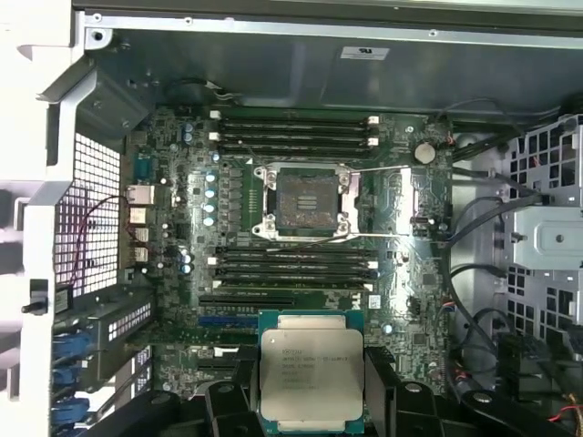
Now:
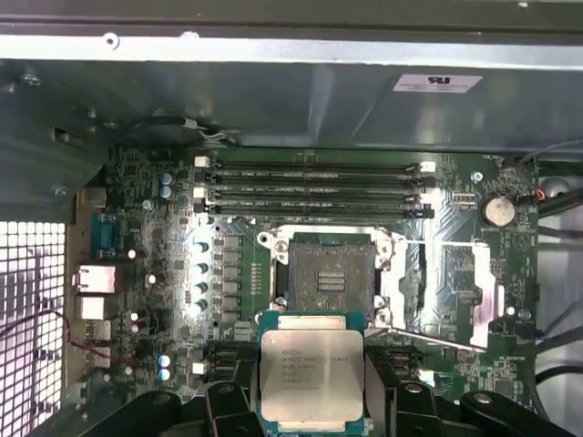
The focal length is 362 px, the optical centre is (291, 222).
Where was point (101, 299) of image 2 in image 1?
[143, 209]
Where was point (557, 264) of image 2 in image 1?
[468, 195]
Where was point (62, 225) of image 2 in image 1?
[118, 154]
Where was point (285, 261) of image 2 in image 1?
[274, 188]
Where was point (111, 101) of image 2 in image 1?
[164, 63]
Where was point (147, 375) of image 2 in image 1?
[172, 272]
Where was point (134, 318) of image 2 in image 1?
[165, 227]
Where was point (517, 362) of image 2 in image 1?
[438, 261]
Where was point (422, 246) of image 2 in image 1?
[371, 177]
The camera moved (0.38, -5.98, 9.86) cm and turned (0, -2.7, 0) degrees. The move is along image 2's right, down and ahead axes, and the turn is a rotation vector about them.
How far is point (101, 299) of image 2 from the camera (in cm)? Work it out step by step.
In image 1: (143, 209)
Lens distortion: small
With the camera's turn undone = (143, 209) rotated by (0, 2.7, 0) degrees = (163, 209)
Disparity in y = 209 - 299 = -90 px
Pixels from centre = 209 - 222 = -13 px
Depth = (focal length * move down - pixels from centre * move ahead) / disparity = (362 * (-5.98) - (-13) * 9.86) / (-90) = (-2164.76 - (-128.18)) / (-90) = -2036.58 / (-90) = 22.6 cm
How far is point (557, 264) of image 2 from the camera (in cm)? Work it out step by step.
In image 1: (468, 195)
Lens distortion: small
With the camera's turn undone = (468, 195) rotated by (0, 2.7, 0) degrees = (490, 194)
Disparity in y = 194 - 264 = -70 px
Pixels from centre = 194 - 222 = -28 px
Depth = (focal length * move down - pixels from centre * move ahead) / disparity = (362 * (-5.98) - (-28) * 9.86) / (-70) = (-2164.76 - (-276.08)) / (-70) = -1888.68 / (-70) = 27.0 cm
